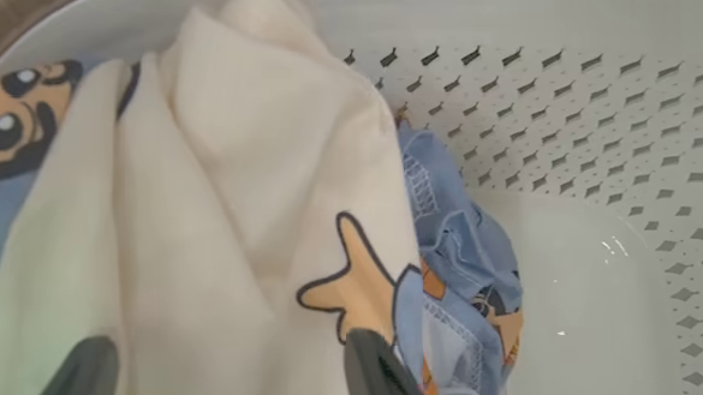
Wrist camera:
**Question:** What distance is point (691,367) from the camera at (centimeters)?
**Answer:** 24.7 cm

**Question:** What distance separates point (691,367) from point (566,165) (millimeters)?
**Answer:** 96 mm

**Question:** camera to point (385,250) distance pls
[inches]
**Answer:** 5.0 in

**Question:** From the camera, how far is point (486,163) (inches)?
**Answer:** 9.0 in

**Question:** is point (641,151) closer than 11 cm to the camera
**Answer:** no

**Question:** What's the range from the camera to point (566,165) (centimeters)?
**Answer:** 23.1 cm

